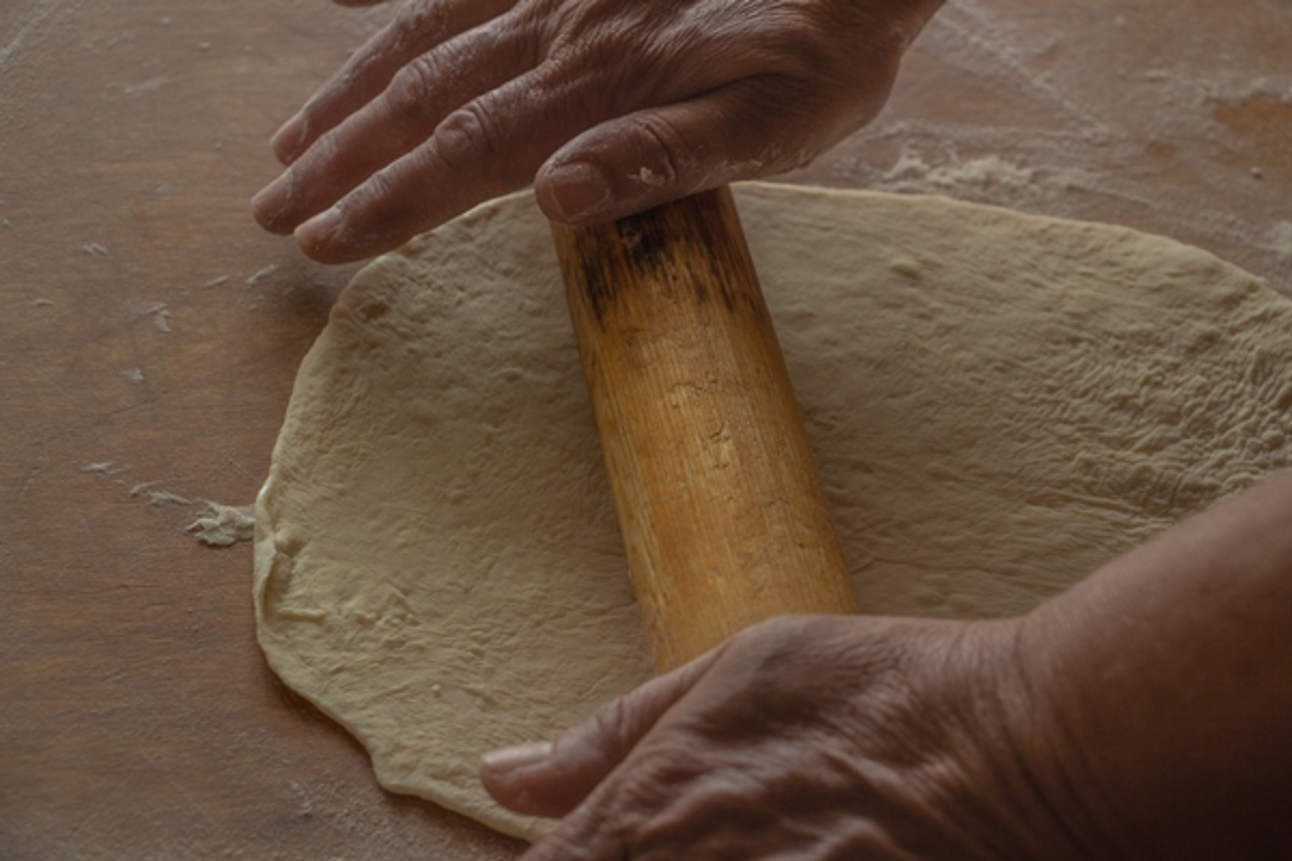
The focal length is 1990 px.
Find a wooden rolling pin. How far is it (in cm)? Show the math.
Pixel: (700, 429)
Edge pixels: (644, 214), (748, 623)
Size in pixels = sqrt((748 - 644)^2 + (623 - 214)^2) = 422 px
Physical size: about 10.5 cm
Depth = focal length * physical size / size in pixels = 1990 * 10.5 / 422 = 49.5 cm
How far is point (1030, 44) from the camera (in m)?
0.672
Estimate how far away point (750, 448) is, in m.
0.489
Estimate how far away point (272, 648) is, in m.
0.501
